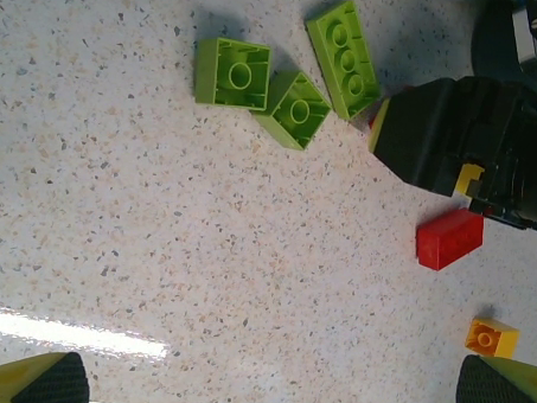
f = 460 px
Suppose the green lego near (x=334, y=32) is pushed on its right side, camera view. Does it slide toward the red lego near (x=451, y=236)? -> no
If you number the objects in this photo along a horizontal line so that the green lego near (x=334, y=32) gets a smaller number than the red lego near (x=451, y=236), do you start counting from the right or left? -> left
